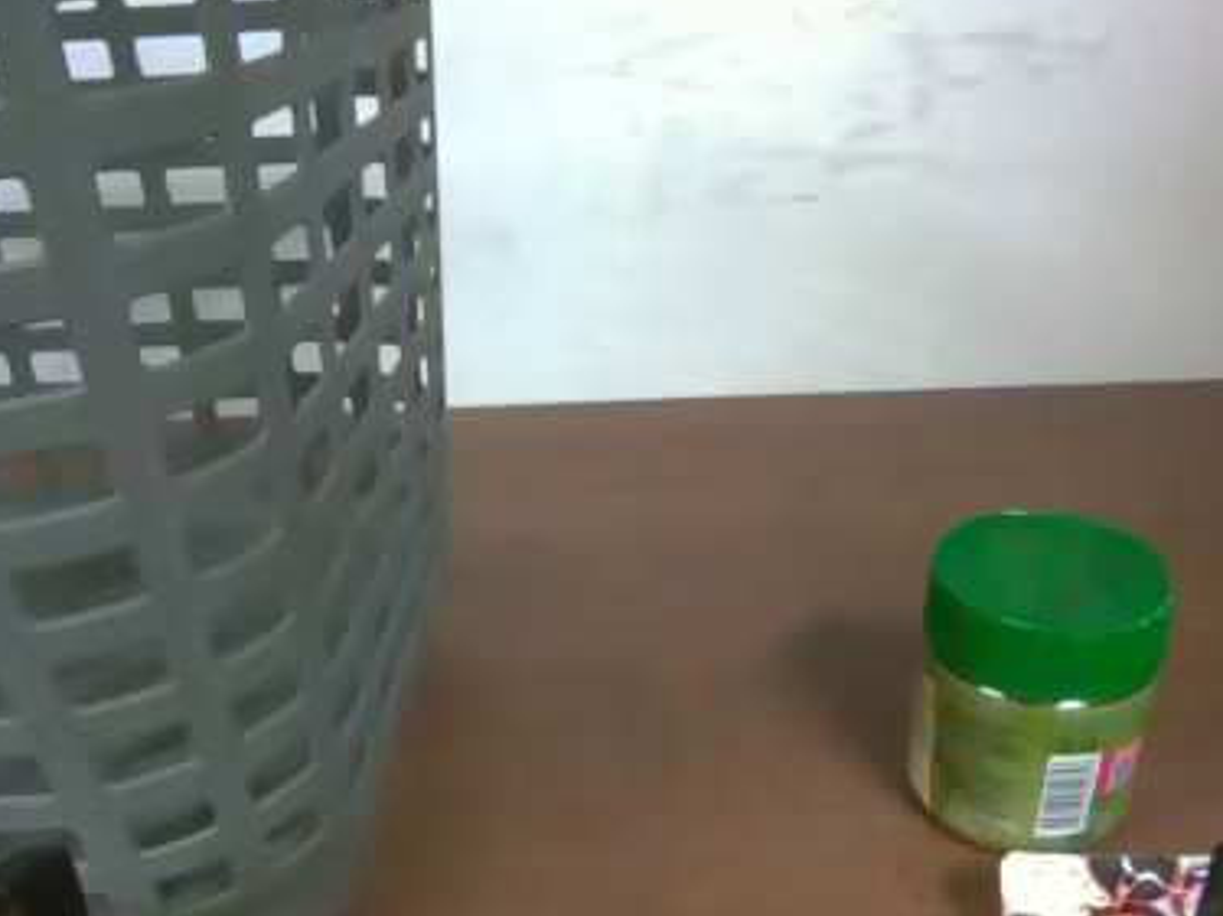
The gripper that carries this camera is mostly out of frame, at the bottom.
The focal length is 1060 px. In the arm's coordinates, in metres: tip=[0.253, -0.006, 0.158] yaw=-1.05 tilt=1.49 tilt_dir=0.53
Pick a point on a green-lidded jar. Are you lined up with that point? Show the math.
Green-lidded jar: at (1048, 601)
Going straight down, the gripper lands: below the image
Gap right in the image ~ 0.101 m
Gap up in the image ~ 0.169 m
Image right, in the arm's axes = (cos(yaw), sin(yaw)) = (cos(-1.05), sin(-1.05)) = (0.498, -0.867)
Image up, in the arm's axes = (-sin(yaw), cos(yaw)) = (0.867, 0.498)
Move = gap right * image right + gap up * image up = 0.101 * (0.498, -0.867) + 0.169 * (0.867, 0.498) = (0.197, -0.003) m
New position = tip + move = (0.253, -0.006) + (0.197, -0.003) = (0.450, -0.009) m
Distance to move = sqrt(0.197**2 + (-0.003)**2) = 0.197 m
Lined up (within 0.02 m)? 0.197 >= 0.02, so no
